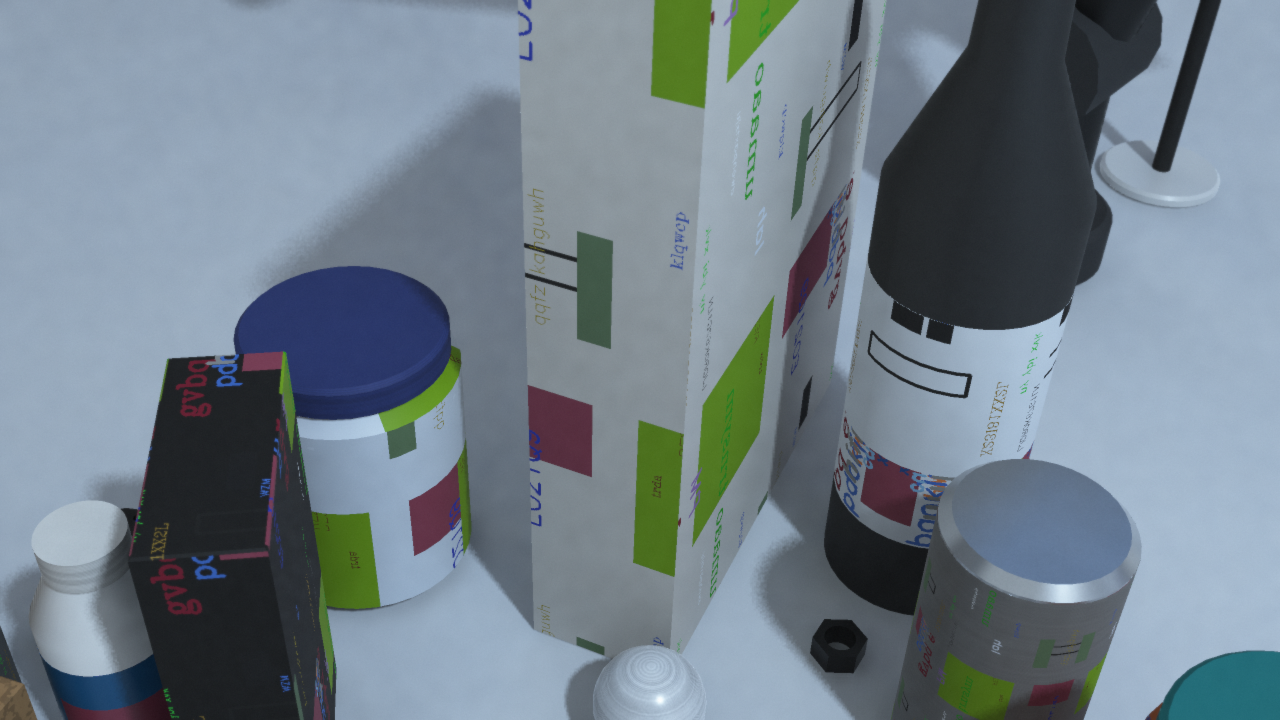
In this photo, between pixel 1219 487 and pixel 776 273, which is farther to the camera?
pixel 1219 487

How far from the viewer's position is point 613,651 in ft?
1.862

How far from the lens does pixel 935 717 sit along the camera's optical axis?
49.9cm

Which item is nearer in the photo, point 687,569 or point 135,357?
point 687,569

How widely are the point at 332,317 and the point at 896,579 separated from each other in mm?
250

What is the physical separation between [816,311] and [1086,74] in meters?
0.192

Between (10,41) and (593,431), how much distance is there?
676mm

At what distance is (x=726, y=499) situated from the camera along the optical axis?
57.0 centimetres

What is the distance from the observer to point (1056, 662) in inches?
18.19

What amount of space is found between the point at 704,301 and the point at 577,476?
9.4cm

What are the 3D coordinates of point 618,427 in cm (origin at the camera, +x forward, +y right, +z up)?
(49.4, -0.7, -2.3)

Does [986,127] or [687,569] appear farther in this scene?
[687,569]

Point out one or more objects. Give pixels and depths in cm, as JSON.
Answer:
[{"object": "jar", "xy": [373, 426], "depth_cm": 52.6}, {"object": "box", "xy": [232, 547], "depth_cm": 39.4}]

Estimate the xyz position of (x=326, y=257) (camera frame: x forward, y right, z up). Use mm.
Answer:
(785, -173, 56)

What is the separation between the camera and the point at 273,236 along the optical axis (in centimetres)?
80.0

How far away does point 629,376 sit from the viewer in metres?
0.478

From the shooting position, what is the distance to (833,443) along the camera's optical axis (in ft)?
2.221

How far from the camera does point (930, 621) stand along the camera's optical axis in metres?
0.484
